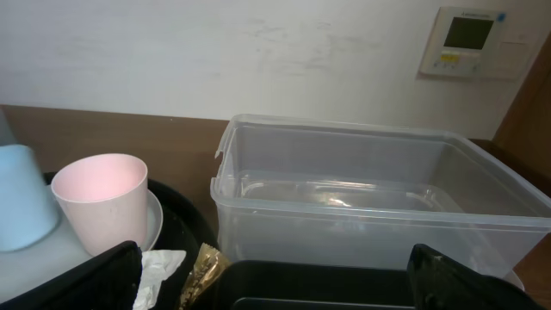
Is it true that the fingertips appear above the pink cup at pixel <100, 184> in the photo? no
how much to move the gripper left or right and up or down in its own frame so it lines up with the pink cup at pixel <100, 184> left 18.6 centimeters / down 8.1 centimeters
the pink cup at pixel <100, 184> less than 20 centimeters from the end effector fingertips no
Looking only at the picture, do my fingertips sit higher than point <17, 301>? yes
